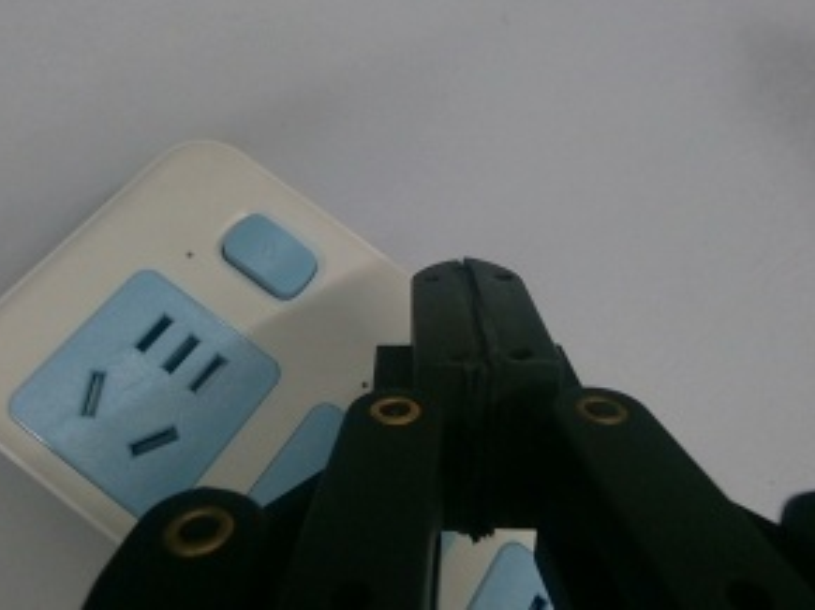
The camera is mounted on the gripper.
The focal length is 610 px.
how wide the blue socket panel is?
It measures about 0.034 m.
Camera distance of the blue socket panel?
Roughly 0.107 m from the viewpoint.
